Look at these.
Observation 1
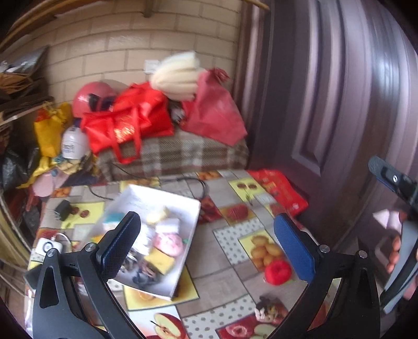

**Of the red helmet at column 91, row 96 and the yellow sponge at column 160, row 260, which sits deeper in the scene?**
the red helmet

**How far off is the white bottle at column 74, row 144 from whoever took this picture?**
roughly 57.5 centimeters

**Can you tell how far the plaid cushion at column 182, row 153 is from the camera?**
roughly 72.5 centimeters

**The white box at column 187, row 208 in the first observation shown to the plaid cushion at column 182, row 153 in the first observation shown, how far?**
roughly 30.8 centimeters

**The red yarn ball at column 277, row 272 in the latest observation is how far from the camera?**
roughly 28.8 centimeters

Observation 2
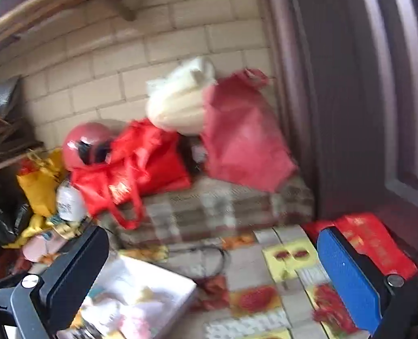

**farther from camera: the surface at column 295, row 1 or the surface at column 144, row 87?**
the surface at column 144, row 87

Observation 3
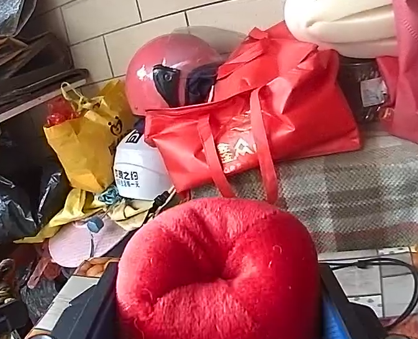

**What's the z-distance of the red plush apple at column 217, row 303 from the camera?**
roughly 9.1 centimeters

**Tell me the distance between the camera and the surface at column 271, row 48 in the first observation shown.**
roughly 57.7 centimeters

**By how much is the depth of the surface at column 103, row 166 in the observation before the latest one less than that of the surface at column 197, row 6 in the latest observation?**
17.1 centimeters

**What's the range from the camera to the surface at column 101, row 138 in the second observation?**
roughly 89.9 centimeters

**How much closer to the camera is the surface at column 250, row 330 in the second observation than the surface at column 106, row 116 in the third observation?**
57.6 centimeters

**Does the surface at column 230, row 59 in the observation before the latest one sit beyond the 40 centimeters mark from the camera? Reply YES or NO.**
YES

